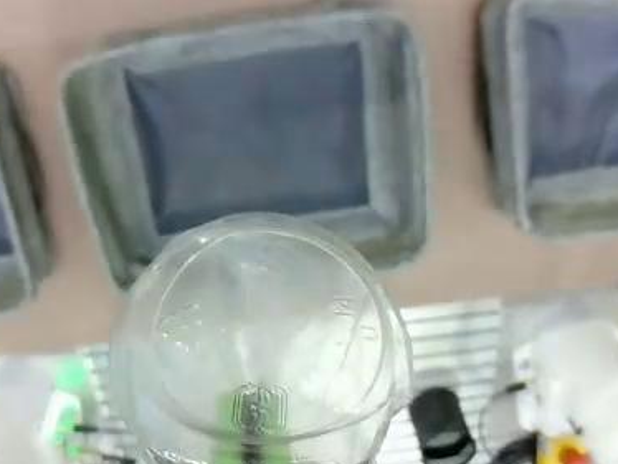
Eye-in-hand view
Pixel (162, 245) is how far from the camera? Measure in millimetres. 572 mm
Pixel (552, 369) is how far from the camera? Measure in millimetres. 758 mm
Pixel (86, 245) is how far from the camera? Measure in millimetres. 576 mm
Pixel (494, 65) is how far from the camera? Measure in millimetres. 493 mm
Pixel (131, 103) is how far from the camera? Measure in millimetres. 513 mm
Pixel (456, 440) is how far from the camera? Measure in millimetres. 810 mm
